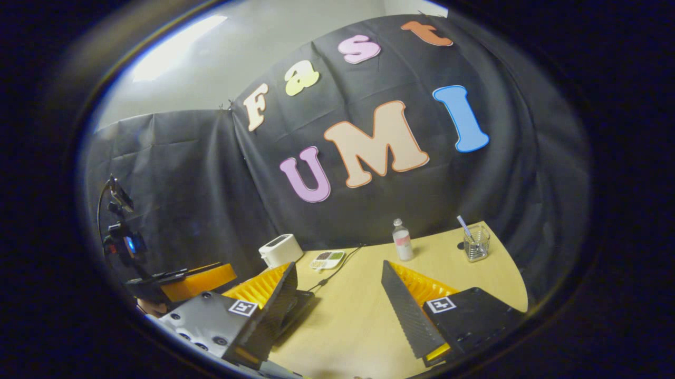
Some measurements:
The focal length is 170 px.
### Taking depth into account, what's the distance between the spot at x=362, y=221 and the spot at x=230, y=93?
60.8 inches

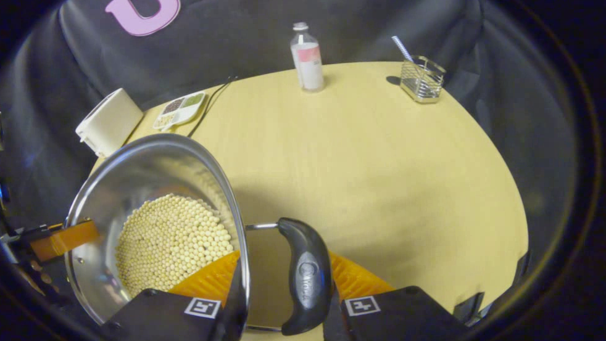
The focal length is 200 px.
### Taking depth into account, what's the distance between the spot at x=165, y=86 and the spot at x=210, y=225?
25.1 inches

